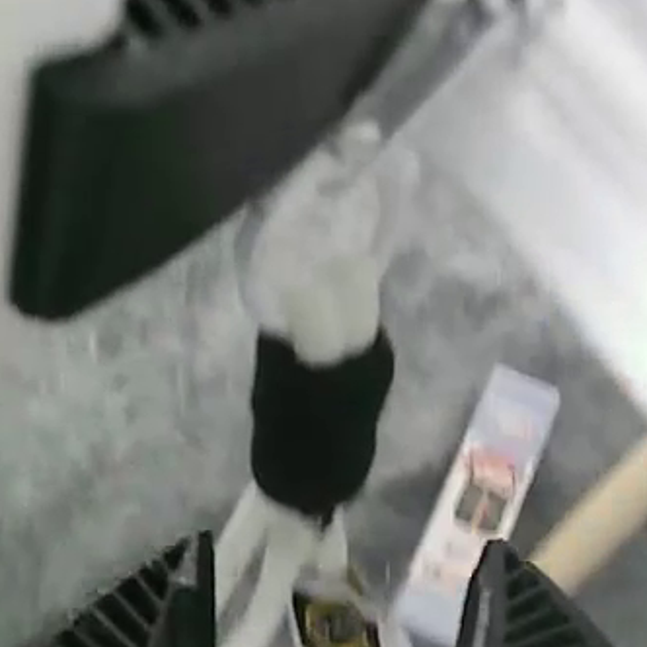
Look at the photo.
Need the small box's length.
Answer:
Probably 6.3 cm.
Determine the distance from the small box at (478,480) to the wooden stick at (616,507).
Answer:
Estimated: 3.2 cm.
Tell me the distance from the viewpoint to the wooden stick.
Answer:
About 19.0 cm.
